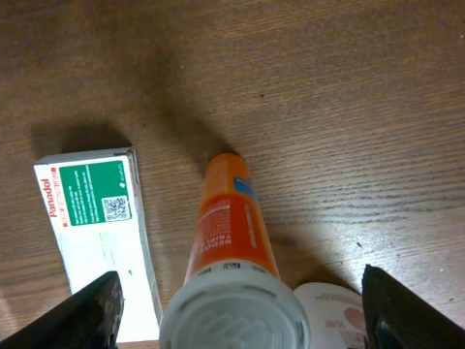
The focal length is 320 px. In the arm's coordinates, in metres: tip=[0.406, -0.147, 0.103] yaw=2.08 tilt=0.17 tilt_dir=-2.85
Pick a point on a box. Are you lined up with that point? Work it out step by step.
Box: at (89, 180)
Going straight down, the gripper lands at: (224, 183)
Offset right in the picture ≈ -0.073 m
Offset up in the picture ≈ 0.011 m
Picture right, in the arm's axes = (cos(yaw), sin(yaw)) = (cos(2.08), sin(2.08)) = (-0.487, 0.873)
Picture up, in the arm's axes = (-sin(yaw), cos(yaw)) = (-0.873, -0.487)
Move = offset right × picture right + offset up × picture up = -0.073 × (-0.487, 0.873) + 0.011 × (-0.873, -0.487) = (0.026, -0.069) m
New position = tip + move = (0.406, -0.147) + (0.026, -0.069) = (0.432, -0.216) m
Length of the move = √(0.026² + (-0.069)²) = 0.074 m
Lined up (within 0.02 m)? 0.074 ≥ 0.02, so no
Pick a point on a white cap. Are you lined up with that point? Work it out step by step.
White cap: at (235, 310)
Going straight down, the gripper lands at: (224, 183)
Offset right in the picture ≈ 0.001 m
Offset up in the picture ≈ 0.013 m (measured parallel to the ground, though from here the point appears below the landing spot)
Picture right, in the arm's axes = (cos(yaw), sin(yaw)) = (cos(2.08), sin(2.08)) = (-0.487, 0.873)
Picture up, in the arm's axes = (-sin(yaw), cos(yaw)) = (-0.873, -0.487)
Move = offset right × picture right + offset up × picture up = 0.001 × (-0.487, 0.873) + 0.013 × (-0.873, -0.487) = (-0.012, -0.005) m
New position = tip + move = (0.406, -0.147) + (-0.012, -0.005) = (0.394, -0.152) m
Length of the move = √((-0.012)² + (-0.005)²) = 0.013 m
Lined up (within 0.02 m)? 0.013 < 0.02, so yes
